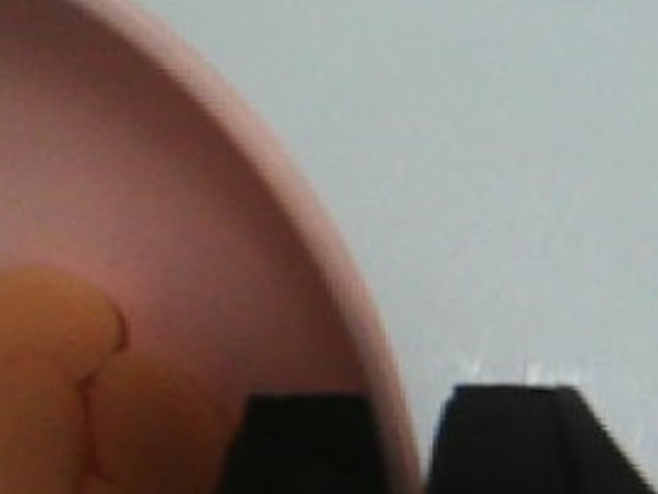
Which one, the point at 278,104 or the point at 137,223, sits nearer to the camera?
the point at 137,223

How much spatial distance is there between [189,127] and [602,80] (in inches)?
12.94

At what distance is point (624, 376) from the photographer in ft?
1.227

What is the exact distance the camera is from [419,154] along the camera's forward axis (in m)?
0.436

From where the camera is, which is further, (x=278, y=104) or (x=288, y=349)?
(x=278, y=104)

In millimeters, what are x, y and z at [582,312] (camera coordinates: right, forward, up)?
(81, 390, -21)

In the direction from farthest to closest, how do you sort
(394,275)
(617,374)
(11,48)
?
(394,275) → (617,374) → (11,48)

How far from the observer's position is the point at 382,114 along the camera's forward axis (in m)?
0.450

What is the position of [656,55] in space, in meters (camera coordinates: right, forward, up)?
(0.126, 0.458, 0.073)

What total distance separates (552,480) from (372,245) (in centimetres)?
31.4

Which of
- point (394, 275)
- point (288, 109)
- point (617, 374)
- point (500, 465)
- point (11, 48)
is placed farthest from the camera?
point (288, 109)

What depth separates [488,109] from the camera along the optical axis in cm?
44.6

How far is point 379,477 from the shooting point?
103mm

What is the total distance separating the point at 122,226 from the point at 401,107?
0.297m

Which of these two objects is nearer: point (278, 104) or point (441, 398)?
point (441, 398)

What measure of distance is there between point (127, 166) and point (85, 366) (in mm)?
30

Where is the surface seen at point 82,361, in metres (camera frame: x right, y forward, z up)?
(-0.033, 0.169, -0.015)

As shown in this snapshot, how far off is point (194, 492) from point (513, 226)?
263 mm

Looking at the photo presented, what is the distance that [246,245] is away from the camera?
0.157 meters

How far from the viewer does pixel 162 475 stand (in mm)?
168

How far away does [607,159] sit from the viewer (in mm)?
428

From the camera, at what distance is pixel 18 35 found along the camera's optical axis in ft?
0.483

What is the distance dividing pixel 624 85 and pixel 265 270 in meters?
0.322
